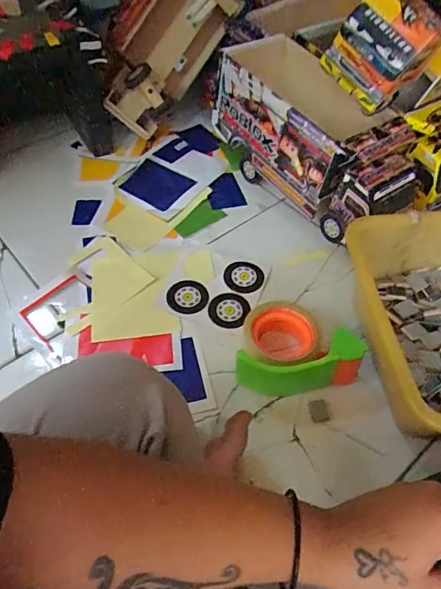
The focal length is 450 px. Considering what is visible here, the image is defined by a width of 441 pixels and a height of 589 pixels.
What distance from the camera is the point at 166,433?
12.78 inches

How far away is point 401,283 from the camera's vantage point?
604mm

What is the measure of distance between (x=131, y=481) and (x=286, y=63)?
2.230 ft

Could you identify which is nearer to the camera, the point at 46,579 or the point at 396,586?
the point at 46,579

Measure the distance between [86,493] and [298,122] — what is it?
53.0cm

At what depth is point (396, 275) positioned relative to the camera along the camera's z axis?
60.7 centimetres

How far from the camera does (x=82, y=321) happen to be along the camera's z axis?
0.598 m

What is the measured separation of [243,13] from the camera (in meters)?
0.780

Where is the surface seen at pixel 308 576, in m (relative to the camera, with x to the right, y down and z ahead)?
(0.054, 0.174, 0.279)

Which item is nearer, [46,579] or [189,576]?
[46,579]

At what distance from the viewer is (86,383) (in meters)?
0.343

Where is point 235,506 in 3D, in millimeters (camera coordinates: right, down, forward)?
(9, 137, 291)

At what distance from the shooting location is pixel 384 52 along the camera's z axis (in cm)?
54.6

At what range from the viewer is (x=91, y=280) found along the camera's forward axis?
0.637 metres

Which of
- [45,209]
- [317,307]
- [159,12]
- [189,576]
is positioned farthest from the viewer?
[159,12]

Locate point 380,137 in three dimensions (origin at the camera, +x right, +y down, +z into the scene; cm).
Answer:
(20.8, -20.4, 58.8)

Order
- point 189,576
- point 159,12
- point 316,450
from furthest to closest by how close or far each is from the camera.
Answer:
point 159,12
point 316,450
point 189,576

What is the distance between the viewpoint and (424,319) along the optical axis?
1.823ft

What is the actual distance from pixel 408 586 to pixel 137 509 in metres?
0.168

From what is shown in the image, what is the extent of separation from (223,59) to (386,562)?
0.660 metres

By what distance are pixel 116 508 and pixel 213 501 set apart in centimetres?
6.4

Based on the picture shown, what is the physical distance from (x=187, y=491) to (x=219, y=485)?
24 mm

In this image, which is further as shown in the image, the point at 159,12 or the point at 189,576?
the point at 159,12
